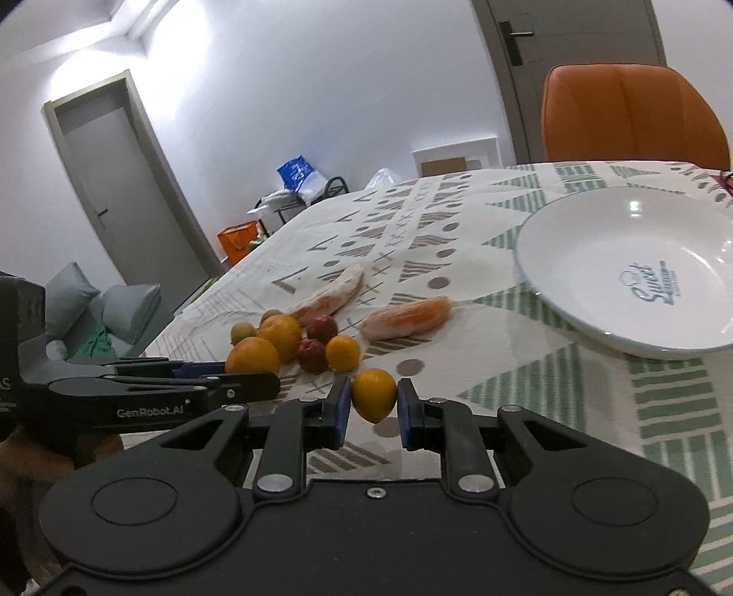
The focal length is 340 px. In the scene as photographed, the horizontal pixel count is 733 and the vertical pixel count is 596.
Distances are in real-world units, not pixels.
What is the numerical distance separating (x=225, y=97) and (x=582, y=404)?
2.450 meters

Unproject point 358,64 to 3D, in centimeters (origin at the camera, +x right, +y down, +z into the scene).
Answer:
(-9.3, -123.1, 145.6)

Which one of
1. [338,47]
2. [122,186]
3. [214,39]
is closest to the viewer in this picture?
[338,47]

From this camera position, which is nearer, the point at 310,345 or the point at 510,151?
the point at 310,345

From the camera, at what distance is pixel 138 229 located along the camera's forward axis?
2.090 meters

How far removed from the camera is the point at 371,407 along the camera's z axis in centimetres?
12.5

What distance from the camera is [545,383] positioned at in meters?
0.170

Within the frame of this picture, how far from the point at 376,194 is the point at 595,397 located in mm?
481

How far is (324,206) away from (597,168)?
1.532 feet

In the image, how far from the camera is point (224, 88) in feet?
5.783

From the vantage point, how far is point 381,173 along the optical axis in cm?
167.3

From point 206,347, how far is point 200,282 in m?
2.685

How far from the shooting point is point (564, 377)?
16.8cm

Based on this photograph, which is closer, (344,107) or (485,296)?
(485,296)

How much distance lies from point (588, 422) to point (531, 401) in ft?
0.112

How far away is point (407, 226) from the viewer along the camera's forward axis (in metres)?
0.386

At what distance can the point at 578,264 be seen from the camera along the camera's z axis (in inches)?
9.11

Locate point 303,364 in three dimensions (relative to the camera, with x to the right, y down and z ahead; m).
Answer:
(-0.054, 0.044, 0.244)

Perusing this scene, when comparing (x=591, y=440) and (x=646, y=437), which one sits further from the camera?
(x=646, y=437)

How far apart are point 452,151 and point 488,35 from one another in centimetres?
64.4

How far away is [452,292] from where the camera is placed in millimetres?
268

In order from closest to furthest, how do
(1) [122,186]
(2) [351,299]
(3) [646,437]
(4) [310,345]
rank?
(3) [646,437] < (4) [310,345] < (2) [351,299] < (1) [122,186]

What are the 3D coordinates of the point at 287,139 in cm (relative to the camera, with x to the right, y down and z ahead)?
(-55.1, -101.4, 189.2)
